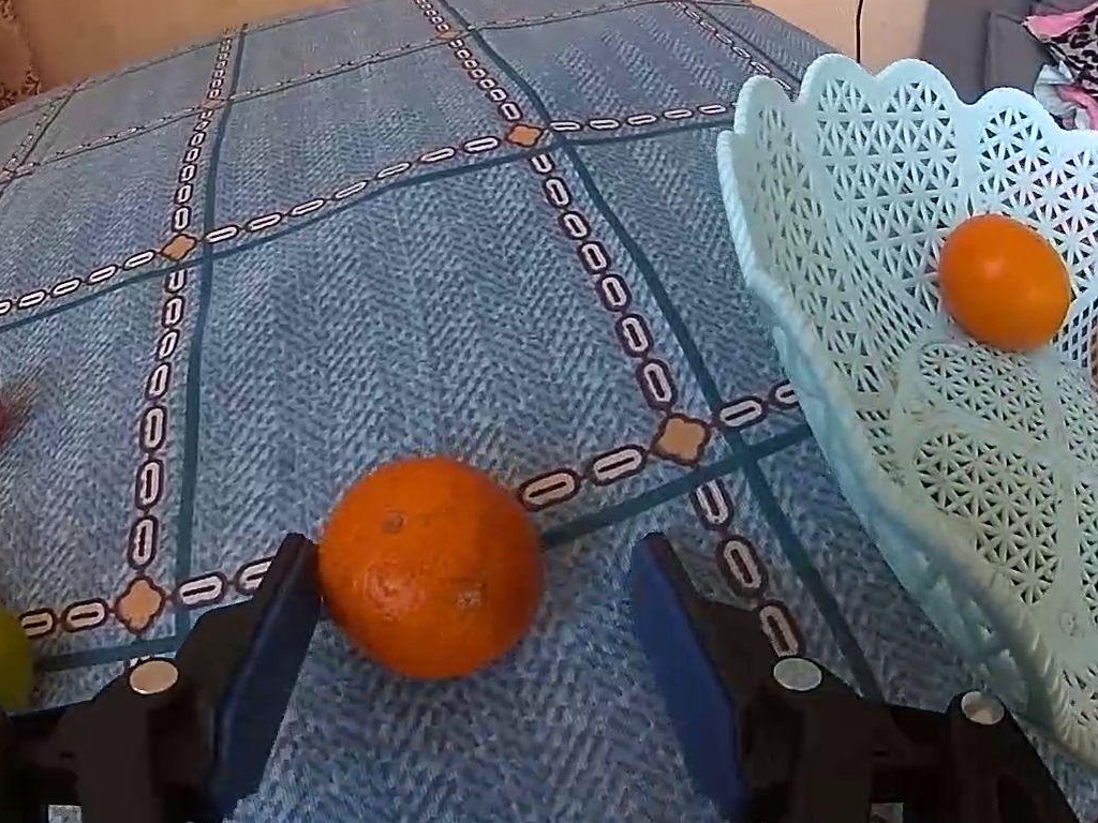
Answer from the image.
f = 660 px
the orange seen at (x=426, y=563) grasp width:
1.4 in
